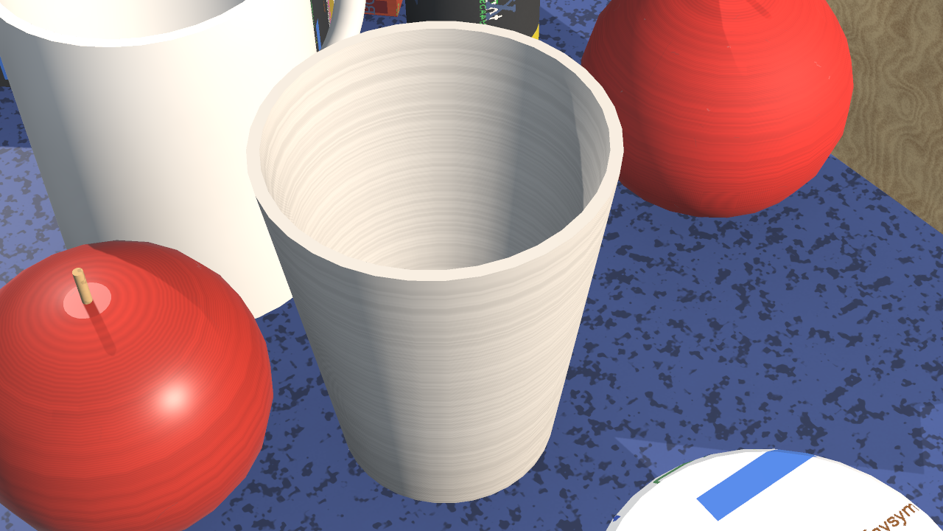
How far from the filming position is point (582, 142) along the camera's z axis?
0.335 meters

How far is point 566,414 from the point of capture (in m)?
0.393

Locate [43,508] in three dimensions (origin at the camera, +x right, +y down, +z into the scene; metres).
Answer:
(-0.101, 0.057, 0.327)

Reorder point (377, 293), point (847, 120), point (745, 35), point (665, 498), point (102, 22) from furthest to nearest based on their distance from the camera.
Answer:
point (847, 120)
point (102, 22)
point (745, 35)
point (377, 293)
point (665, 498)

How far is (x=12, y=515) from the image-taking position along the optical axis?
37.3 centimetres

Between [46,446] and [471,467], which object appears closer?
[46,446]

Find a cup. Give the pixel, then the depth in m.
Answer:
(439,195), 0.375 m

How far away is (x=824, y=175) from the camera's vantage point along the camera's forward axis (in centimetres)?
45.4

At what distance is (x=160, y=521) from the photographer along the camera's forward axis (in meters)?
0.335

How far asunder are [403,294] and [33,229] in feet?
0.649

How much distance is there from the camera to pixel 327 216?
1.176ft

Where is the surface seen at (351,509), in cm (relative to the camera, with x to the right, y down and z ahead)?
(-3.2, 6.5, 37.3)

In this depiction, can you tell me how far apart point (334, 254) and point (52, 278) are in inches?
3.33

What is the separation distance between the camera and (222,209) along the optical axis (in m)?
0.381

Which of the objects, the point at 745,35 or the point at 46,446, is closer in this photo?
the point at 46,446

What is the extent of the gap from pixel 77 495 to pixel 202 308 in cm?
5.2

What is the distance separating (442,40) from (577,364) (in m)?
0.111

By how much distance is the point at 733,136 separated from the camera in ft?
1.283
